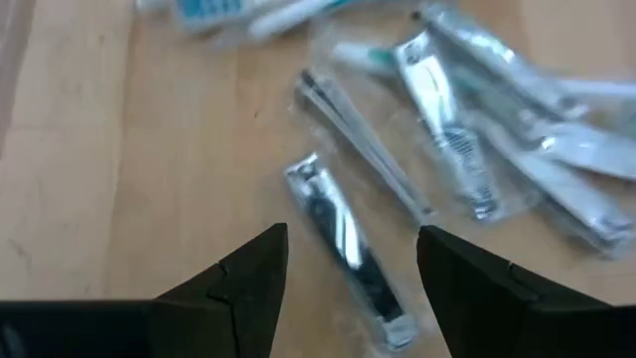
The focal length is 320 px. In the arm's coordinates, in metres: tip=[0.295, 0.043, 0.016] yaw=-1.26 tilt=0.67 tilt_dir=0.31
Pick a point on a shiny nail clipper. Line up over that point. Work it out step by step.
Shiny nail clipper: at (348, 250)
Spot straight below the gripper: (348, 238)
Gap right in the picture ≈ 0.000 m
Gap up in the picture ≈ -0.004 m
Picture right, in the arm's axes = (cos(yaw), sin(yaw)) = (cos(-1.26), sin(-1.26)) = (0.306, -0.952)
Picture up, in the arm's axes = (-sin(yaw), cos(yaw)) = (0.952, 0.306)
Move = gap right · picture right + gap up · picture up = 0.000 · (0.306, -0.952) + (-0.004) · (0.952, 0.306) = (-0.004, -0.001) m
Goal = tip + move = (0.295, 0.043) + (-0.004, -0.001) = (0.291, 0.042) m
Distance to move = √((-0.004)² + (-0.001)²) = 0.004 m
Already lined up (within 0.02 m)? 0.004 < 0.02, so yes
